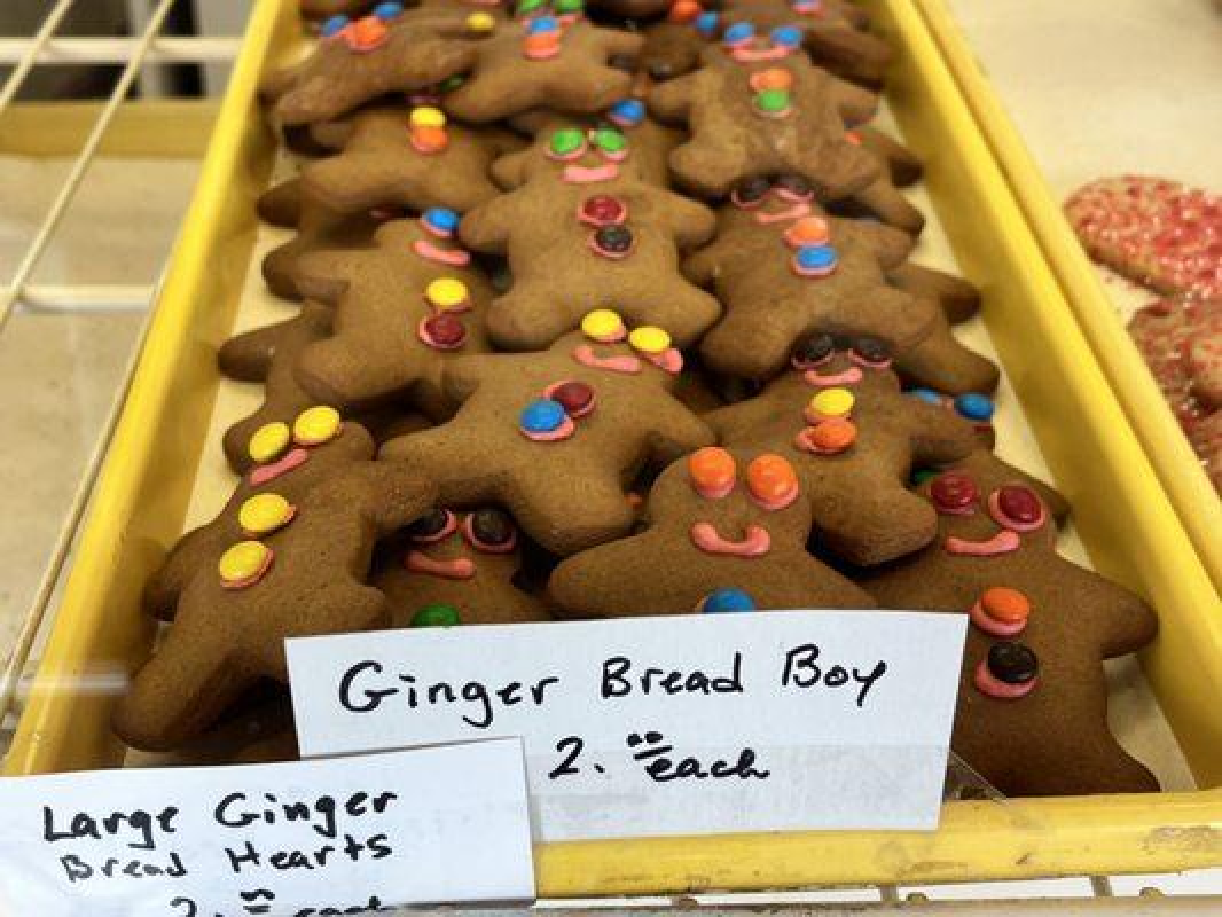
(1) Along whichever side is longest, how long is the white paper sign at (663, 714)? (in meters) Use a full sentence.
Solution: Along its longest axis, the white paper sign at (663, 714) measures 0.146 meters.
(2) Tell me which of the white paper sign at (663, 714) and the icing mouth at (727, 546) is more distant from the lens. Use a full sentence.
Solution: Checking the white paper sign at (663, 714) against the icing mouth at (727, 546), the farther from the camera turns out to be the icing mouth.
(3) What is the real-world size of the icing mouth at (727, 546) at its longest? (in meters) Use a full sentence.
Solution: From one end to the other, the icing mouth at (727, 546) is roughly 0.020 meters.
(4) How far do you reckon the brown cookie at (1023, 636) is from the white paper sign at (663, 714)? (in meters) Use a full sentence.
Solution: As the crow flies, the brown cookie at (1023, 636) to the white paper sign at (663, 714) is 0.136 meters.
